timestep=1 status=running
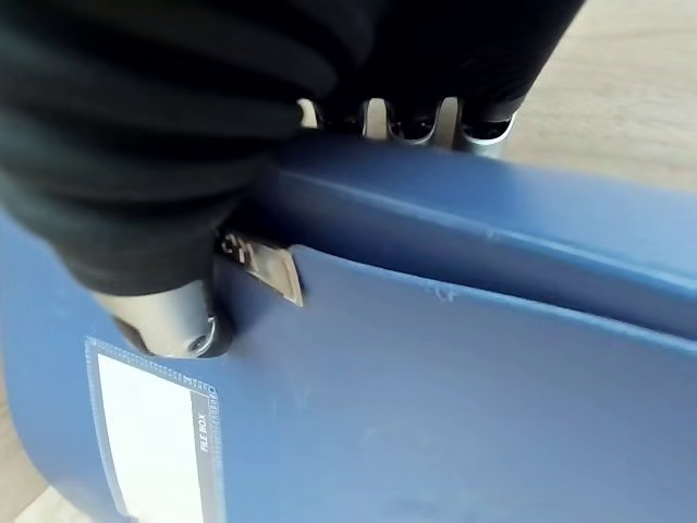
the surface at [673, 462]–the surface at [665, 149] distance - 118 mm.
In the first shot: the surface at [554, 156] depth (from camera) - 144 mm.
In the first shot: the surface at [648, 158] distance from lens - 132 mm.
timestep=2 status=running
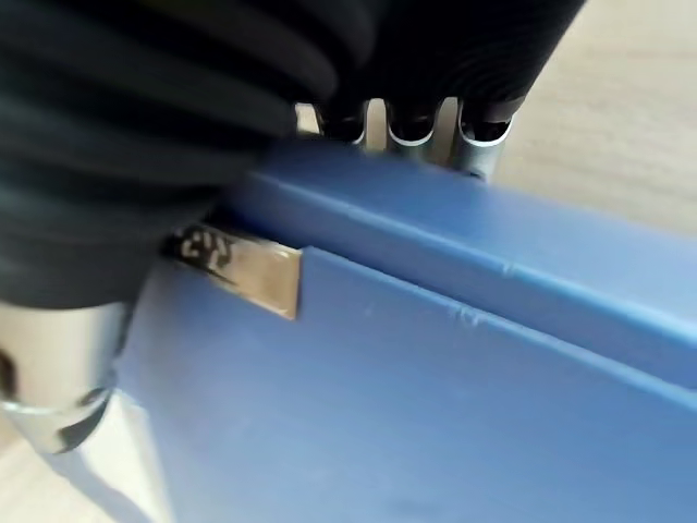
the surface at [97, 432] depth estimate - 145 mm.
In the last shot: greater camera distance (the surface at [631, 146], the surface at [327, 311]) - The surface at [631, 146].
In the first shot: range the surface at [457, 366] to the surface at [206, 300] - 62 mm.
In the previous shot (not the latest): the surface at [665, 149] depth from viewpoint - 129 mm.
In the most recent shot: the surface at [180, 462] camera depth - 140 mm.
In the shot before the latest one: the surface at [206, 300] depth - 86 mm.
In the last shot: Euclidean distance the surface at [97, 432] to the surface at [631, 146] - 246 mm.
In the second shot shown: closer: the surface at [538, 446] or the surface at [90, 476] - The surface at [538, 446].
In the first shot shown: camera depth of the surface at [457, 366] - 79 mm.
